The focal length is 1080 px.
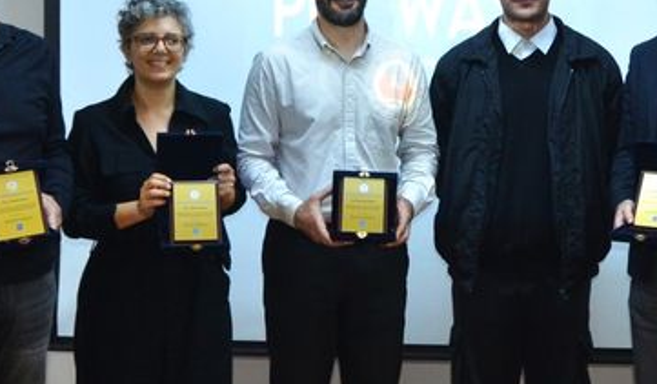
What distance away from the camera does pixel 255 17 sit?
4.24m

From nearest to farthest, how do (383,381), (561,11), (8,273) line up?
(8,273)
(383,381)
(561,11)

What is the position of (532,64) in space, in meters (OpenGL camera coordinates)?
(0.60, 0.38, -3.21)

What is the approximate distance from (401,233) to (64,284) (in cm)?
185

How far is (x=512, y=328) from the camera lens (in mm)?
3186

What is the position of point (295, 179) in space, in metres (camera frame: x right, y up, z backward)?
(-0.10, 0.04, -3.15)

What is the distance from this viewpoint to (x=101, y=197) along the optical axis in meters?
2.85

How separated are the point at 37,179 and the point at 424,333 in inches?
87.1

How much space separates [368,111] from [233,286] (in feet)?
4.72

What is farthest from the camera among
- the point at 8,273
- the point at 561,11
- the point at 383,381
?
the point at 561,11

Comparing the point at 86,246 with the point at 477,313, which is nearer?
the point at 477,313

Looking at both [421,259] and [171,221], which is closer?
[171,221]

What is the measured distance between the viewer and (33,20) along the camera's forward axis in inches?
175

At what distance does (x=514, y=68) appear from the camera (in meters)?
3.21

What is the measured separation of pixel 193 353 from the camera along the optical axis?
9.35 ft

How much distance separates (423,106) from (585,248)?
2.04 ft

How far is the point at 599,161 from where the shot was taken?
10.4 feet

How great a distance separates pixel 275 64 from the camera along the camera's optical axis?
3.15 meters

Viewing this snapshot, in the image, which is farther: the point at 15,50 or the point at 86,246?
the point at 86,246

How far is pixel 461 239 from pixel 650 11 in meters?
1.56

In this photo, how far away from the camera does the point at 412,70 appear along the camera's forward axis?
3.20 metres

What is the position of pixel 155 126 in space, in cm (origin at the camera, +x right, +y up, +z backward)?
(-46, 17, -288)

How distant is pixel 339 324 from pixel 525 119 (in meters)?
0.80
